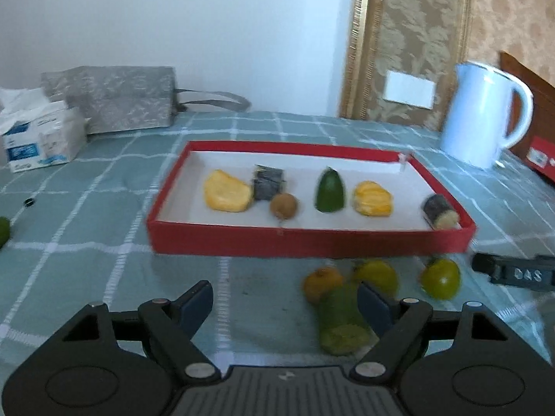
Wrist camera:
[request] Wedging a spacer between the green fruit seen at (330, 191) and the pale blue electric kettle, should it be placed just left or right of the green fruit seen at (330, 191) in the image?
[reply] Right
[request] If someone pokes the left side of the green fruit seen at (330, 191) from the camera's perspective, does it slide closer or farther with respect to the pale blue electric kettle?
[reply] Closer
